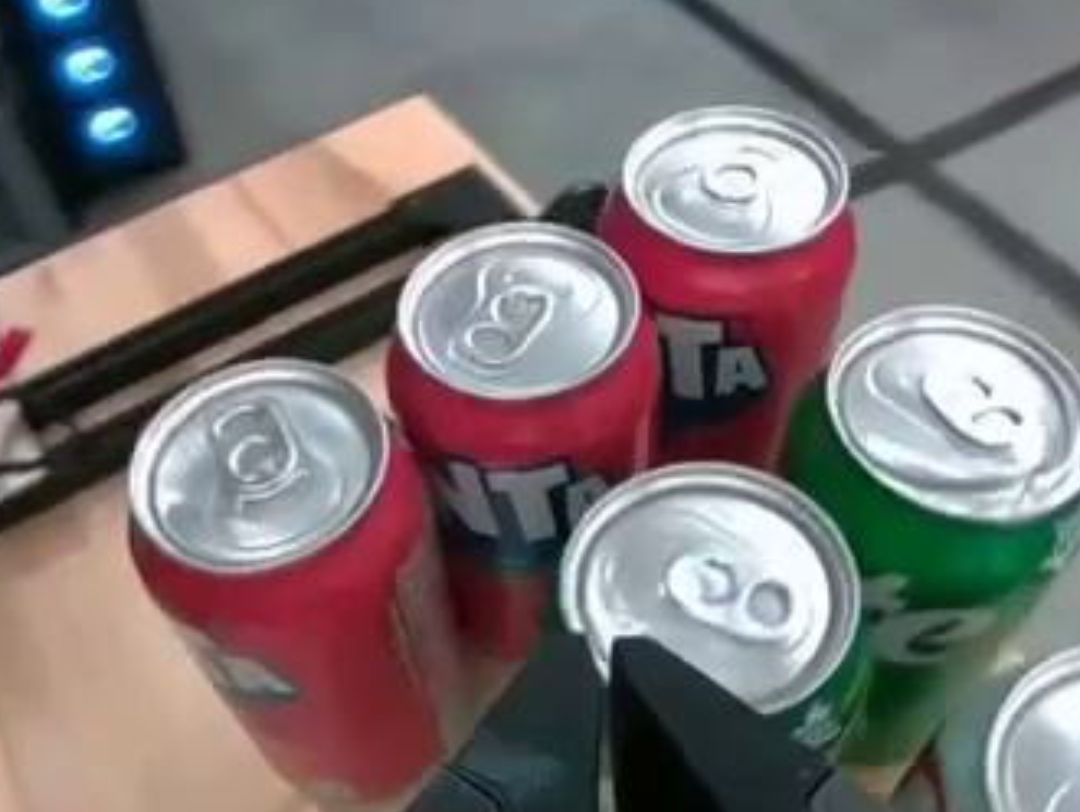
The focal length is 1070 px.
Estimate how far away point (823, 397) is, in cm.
21.8
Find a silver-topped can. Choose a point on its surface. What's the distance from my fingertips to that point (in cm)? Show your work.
Where the fingertips would meet: at (623, 692), depth ≈ 10.9 cm
Silver-topped can: at (705, 561), depth ≈ 19.8 cm
Forward = object depth - fingertip depth = 19.8 - 10.9 = 8.9 cm
Right of the fingertips ≈ 2.4 cm
Down from the fingertips ≈ -0.9 cm
Total distance = √(forward² + right² + down²) = √(8.9² + 2.4² + (-0.9)²) = 9.3 cm
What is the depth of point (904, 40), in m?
2.113
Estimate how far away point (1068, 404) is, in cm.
21.3
